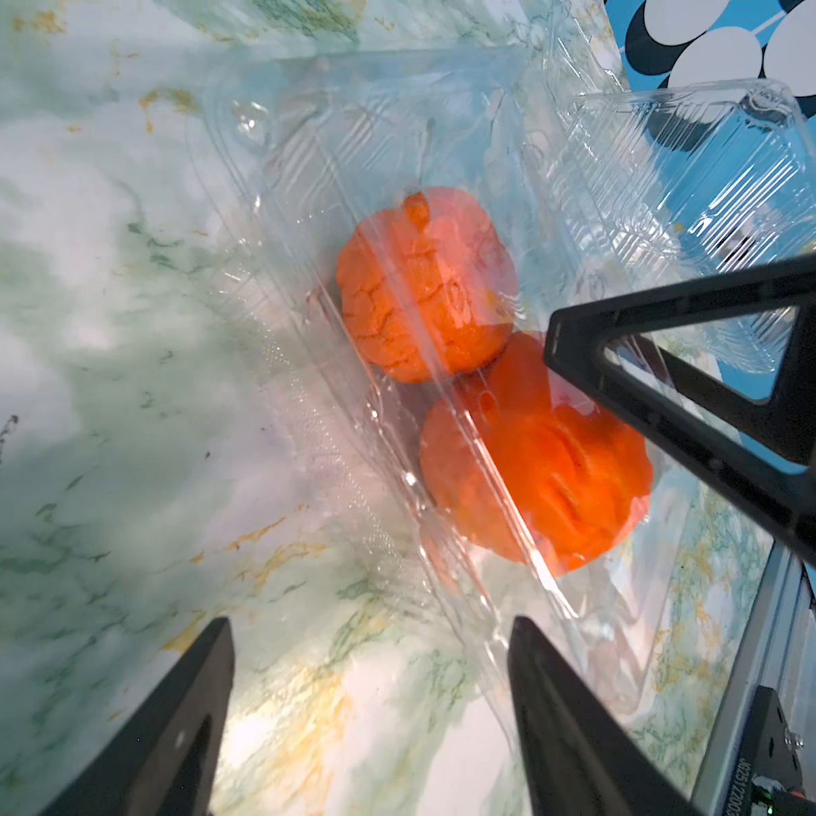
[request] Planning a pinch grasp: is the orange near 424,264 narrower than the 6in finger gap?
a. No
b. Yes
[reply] b
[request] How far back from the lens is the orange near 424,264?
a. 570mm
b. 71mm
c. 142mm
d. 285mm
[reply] c
